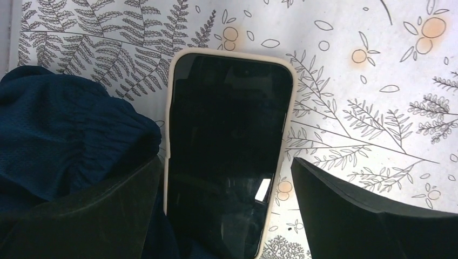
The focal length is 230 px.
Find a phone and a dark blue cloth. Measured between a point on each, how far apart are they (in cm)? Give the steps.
Phone: pixel (227, 146), depth ≈ 14.9 cm
Dark blue cloth: pixel (65, 135), depth ≈ 13.4 cm
Difference across the image ≈ 9.4 cm
Depth difference = 14.9 - 13.4 = 1.5 cm
Distance = √(difference across the image² + depth difference²) = √(9.4² + 1.5²) = 9.5 cm
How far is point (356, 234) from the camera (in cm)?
7.4
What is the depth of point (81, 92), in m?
0.14
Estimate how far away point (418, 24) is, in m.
0.13
